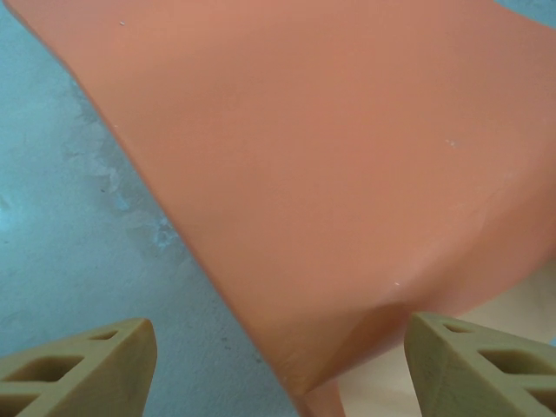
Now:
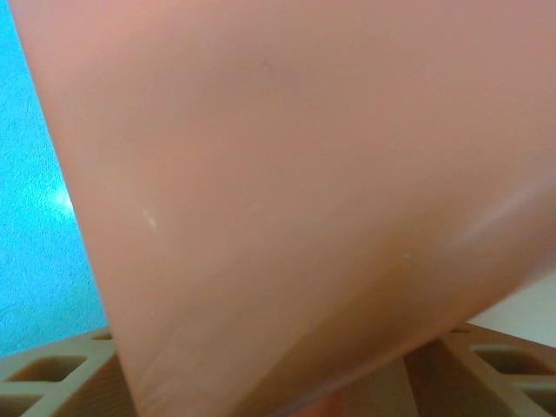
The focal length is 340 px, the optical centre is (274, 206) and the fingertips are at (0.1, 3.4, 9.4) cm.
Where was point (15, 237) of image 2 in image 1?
[18, 253]
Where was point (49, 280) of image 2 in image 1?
[53, 289]
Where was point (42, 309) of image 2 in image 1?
[48, 314]
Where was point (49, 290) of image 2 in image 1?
[53, 297]
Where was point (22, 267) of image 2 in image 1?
[27, 278]
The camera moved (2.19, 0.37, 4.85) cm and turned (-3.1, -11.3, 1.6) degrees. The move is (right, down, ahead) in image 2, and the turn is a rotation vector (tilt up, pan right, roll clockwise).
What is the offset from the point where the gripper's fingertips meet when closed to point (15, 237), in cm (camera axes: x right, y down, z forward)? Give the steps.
In image 1: (18, 253)
Lens distortion: small
Without the rotation = (18, 253) rotated by (3.1, 11.3, -1.6) degrees = (113, 235)
Disparity in x = 113 - 15 = 98 px
Pixels from centre = 113 - 274 = -161 px
Depth = (focal length · move right - pixels from centre · move ahead) / disparity = (340 · 2.19 - (-161) · 4.85) / 98 = (744.6 - (-780.85)) / 98 = 1525.45 / 98 = 15.6 cm
Right of the camera ≈ -12.1 cm
Down from the camera ≈ 1.5 cm
From the fingertips = (right, down, depth) - fingertips = (-12.1, 1.5, 15.6) - (0.1, 3.4, 9.4) = (-12.2, -1.9, 6.2) cm
Would the fingertips close on that exact spot? no
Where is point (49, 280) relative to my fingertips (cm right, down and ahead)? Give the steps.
In image 1: (53, 289)
Lens distortion: small
Without the rotation = (53, 289) rotated by (3.1, 11.3, -1.6) degrees = (142, 267)
Disparity in x = 142 - 49 = 93 px
Pixels from centre = 142 - 274 = -132 px
Depth = (focal length · move right - pixels from centre · move ahead) / disparity = (340 · 2.19 - (-132) · 4.85) / 93 = (744.6 - (-640.2)) / 93 = 1384.8 / 93 = 14.9 cm
Right of the camera = (x - centre x) · depth / focal length = (49 - 274) · 14.9 / 340 = -9.9 cm
Down from the camera = (y - centre y) · depth / focal length = (280 - 206) · 14.9 / 340 = 3.2 cm
From the fingertips = (right, down, depth) - fingertips = (-9.9, 3.2, 14.9) - (0.1, 3.4, 9.4) = (-10.0, -0.2, 5.5) cm
Would the fingertips close on that exact spot? no
